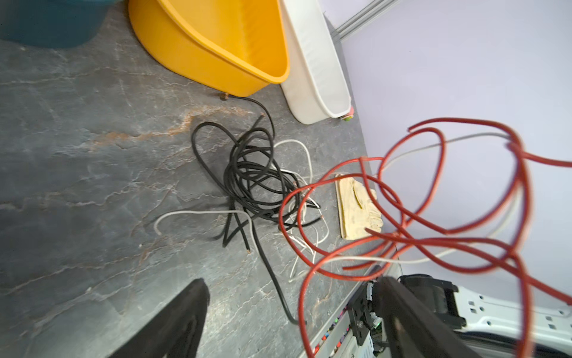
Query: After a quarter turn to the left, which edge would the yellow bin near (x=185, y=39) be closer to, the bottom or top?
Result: Bottom
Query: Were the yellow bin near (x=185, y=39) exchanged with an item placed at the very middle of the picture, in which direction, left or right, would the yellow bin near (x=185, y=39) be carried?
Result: Right
